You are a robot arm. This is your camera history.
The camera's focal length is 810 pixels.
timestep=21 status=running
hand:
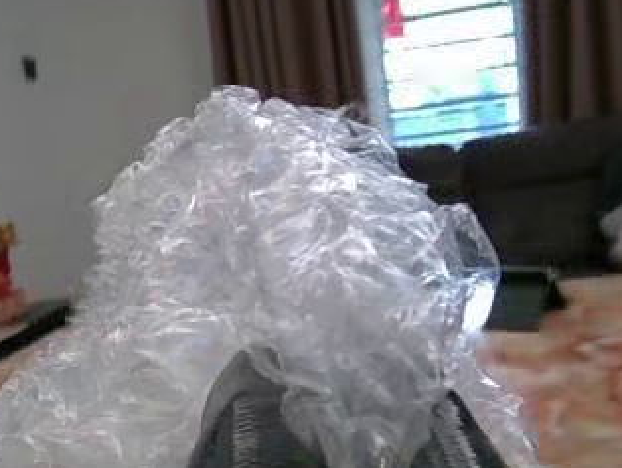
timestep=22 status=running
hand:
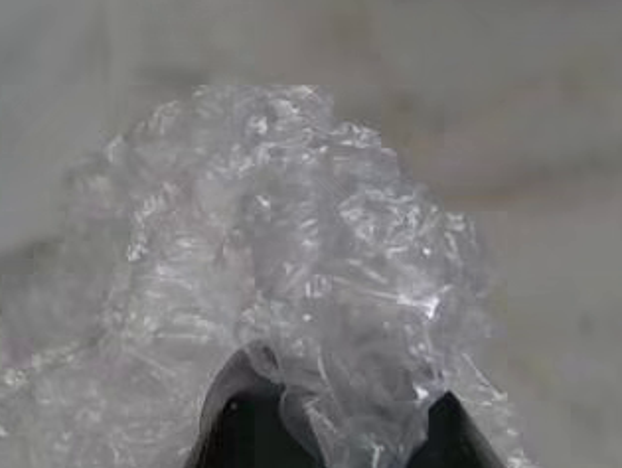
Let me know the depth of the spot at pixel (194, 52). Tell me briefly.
That's 100.1 cm.
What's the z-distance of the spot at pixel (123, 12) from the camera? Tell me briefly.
105.0 cm.
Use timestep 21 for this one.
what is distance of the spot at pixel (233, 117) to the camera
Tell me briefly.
Depth: 13.1 cm.
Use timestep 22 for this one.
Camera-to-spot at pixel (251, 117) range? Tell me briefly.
Looks like 12.5 cm.
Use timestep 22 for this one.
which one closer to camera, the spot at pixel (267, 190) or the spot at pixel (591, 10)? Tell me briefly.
Going with the spot at pixel (267, 190).
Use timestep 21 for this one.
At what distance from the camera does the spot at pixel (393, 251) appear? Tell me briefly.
I'd say 9.0 cm.
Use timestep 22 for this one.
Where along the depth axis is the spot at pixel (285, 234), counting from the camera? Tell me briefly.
The depth is 9.9 cm.
